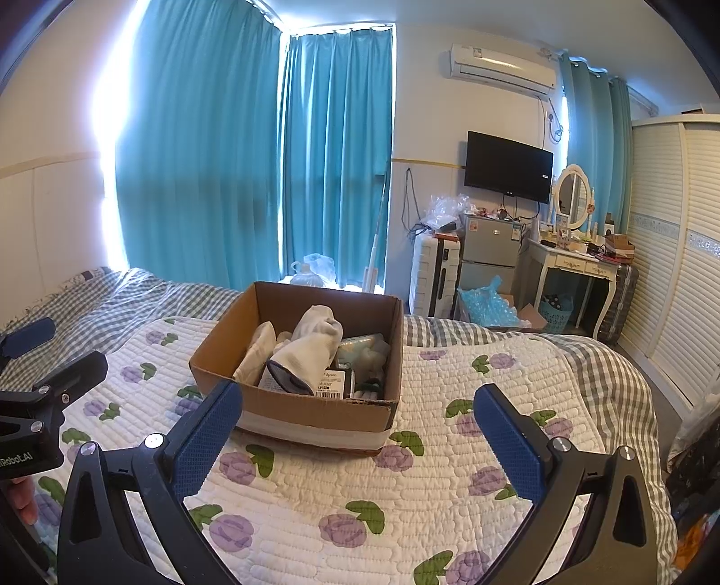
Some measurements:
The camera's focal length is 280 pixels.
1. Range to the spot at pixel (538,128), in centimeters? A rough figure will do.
150
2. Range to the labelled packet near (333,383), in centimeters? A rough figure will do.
31
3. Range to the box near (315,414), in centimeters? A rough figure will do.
24
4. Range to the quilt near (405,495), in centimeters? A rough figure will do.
24
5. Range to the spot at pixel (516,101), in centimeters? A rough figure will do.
146
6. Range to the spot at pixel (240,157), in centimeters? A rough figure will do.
152
